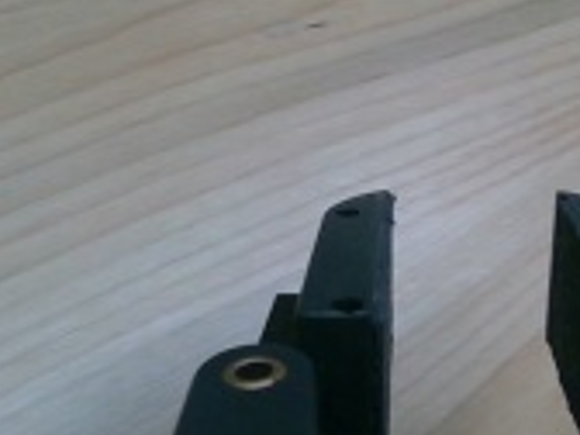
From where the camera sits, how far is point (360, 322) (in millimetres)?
74

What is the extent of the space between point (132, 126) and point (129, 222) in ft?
0.081

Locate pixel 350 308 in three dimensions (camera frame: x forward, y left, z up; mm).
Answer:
(77, -6, -9)

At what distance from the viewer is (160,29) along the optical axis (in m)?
0.183

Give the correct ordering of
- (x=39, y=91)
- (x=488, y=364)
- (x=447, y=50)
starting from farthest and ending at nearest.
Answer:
(x=447, y=50), (x=39, y=91), (x=488, y=364)

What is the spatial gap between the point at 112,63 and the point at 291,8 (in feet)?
0.160

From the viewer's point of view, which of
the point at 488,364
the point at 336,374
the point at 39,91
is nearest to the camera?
the point at 336,374

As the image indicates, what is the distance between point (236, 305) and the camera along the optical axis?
0.143 meters

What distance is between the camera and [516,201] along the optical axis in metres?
0.166

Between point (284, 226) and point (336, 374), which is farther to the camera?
point (284, 226)

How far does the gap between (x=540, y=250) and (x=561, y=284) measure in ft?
0.225

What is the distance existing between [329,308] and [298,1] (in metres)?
0.138

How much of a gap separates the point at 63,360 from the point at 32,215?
3.1 cm

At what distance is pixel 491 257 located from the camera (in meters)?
0.156

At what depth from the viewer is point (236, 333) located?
0.458 ft

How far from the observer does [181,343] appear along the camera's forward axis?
0.450 feet

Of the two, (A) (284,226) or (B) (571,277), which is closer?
(B) (571,277)

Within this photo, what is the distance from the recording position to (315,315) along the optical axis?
7.4cm

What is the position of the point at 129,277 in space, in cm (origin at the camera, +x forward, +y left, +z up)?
(14.3, 2.9, -1.1)

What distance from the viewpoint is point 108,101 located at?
16.8 centimetres

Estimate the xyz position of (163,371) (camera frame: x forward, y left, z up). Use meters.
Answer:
(0.134, 0.021, -0.026)

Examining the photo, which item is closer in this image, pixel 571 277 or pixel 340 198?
pixel 571 277

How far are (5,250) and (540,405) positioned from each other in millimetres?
103
